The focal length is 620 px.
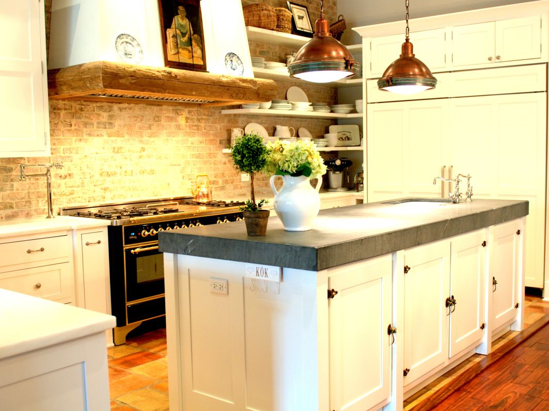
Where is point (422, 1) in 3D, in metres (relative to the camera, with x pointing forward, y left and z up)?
(6.70, -1.61, 2.22)

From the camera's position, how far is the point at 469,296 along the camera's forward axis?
3.78 m

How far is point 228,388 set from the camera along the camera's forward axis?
113 inches

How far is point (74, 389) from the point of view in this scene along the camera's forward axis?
1.67 metres

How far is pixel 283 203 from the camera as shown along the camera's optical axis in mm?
2906

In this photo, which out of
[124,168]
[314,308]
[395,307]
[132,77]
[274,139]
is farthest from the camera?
[274,139]

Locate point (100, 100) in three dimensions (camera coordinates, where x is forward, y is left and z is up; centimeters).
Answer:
(475, 133, 81)

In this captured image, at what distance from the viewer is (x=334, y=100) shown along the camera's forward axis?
24.5 ft

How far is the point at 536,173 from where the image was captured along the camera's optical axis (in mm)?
5443

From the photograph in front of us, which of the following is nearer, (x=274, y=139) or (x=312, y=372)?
(x=312, y=372)

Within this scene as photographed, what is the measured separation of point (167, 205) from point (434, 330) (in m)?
2.66

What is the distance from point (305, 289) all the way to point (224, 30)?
10.7 ft

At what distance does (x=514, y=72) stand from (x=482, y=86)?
304mm

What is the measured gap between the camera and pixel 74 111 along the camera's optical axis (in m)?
4.69

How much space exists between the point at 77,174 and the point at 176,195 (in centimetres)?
101

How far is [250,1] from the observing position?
622 centimetres

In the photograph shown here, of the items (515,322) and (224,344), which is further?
(515,322)

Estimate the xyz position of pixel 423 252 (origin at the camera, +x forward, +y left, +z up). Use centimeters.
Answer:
(327, -79, -25)

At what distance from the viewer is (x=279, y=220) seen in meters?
3.42

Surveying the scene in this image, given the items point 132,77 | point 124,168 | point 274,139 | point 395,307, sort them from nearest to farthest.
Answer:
1. point 395,307
2. point 132,77
3. point 124,168
4. point 274,139

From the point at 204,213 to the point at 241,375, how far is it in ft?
7.04

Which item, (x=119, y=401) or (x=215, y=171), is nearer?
(x=119, y=401)

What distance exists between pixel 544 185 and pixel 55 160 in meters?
4.08
